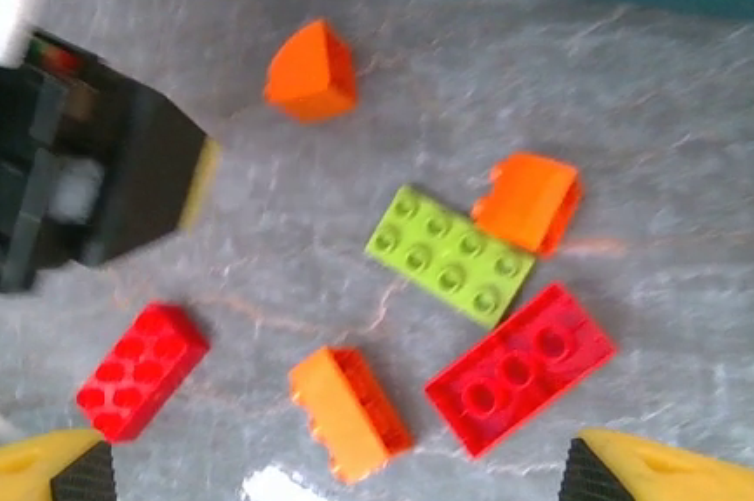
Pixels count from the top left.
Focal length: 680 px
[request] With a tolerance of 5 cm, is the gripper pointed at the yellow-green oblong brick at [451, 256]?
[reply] no
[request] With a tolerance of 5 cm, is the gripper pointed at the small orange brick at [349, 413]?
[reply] no
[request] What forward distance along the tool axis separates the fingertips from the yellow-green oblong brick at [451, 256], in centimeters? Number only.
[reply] 16.7
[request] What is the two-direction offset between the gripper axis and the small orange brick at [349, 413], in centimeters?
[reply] 0.5 right / 10.9 down
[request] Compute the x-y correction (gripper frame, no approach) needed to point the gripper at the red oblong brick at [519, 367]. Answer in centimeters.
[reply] 6.6 right / 8.7 down
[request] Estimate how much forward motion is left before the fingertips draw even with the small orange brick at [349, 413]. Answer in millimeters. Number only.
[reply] 126
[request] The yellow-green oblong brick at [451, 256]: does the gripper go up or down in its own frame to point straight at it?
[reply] down
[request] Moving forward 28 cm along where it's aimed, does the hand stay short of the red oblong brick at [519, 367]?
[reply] no
